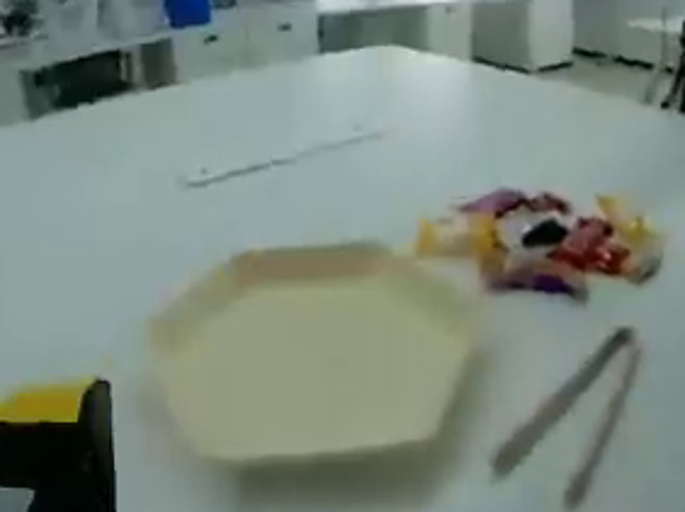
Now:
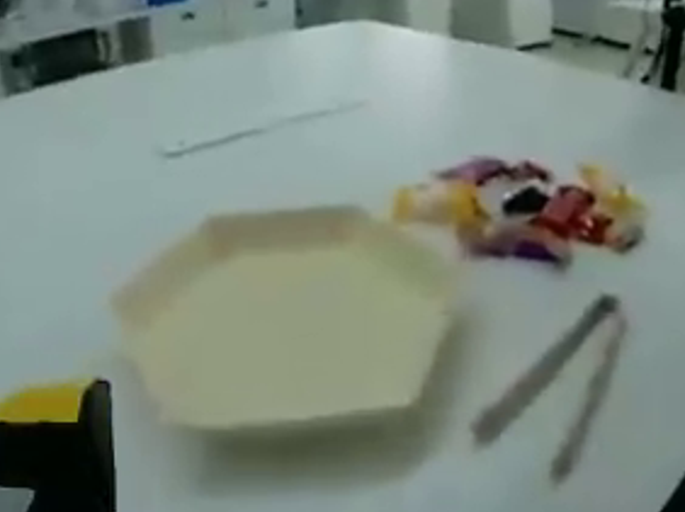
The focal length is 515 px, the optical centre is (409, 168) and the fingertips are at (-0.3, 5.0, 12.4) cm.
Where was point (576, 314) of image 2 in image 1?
[593, 346]
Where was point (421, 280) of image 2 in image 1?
[442, 314]
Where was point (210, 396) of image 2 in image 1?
[235, 429]
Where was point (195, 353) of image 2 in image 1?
[221, 386]
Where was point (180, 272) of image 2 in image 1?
[205, 306]
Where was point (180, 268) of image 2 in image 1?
[205, 301]
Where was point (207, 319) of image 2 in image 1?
[232, 352]
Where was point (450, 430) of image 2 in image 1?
[468, 461]
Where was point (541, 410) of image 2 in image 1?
[557, 440]
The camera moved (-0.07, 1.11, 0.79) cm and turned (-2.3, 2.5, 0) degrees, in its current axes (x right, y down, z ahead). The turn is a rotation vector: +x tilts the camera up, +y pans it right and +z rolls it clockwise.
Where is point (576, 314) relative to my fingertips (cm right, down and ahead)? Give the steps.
In image 1: (593, 346)
Lens distortion: too large to triangulate
Depth by eye ≈ 32.3 cm
Right of the camera ≈ 11.2 cm
Down from the camera ≈ 9.8 cm
From the fingertips = (right, down, depth) − fingertips = (11.2, 9.8, 32.3) − (-0.3, 5.0, 12.4) = (11.5, 4.8, 19.9) cm
Is that point where the fingertips would close? no
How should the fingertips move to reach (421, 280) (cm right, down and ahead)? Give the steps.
In image 1: (442, 314)
Lens distortion: too large to triangulate
Depth by eye ≈ 34.3 cm
Right of the camera = (x − centre x) × depth / focal length = (421 − 409) × 34.3 / 515 = 0.8 cm
Down from the camera = (y − centre y) × depth / focal length = (280 − 168) × 34.3 / 515 = 7.5 cm
From the fingertips = (right, down, depth) − fingertips = (0.8, 7.5, 34.3) − (-0.3, 5.0, 12.4) = (1.1, 2.5, 21.9) cm
Is that point where the fingertips would close? no
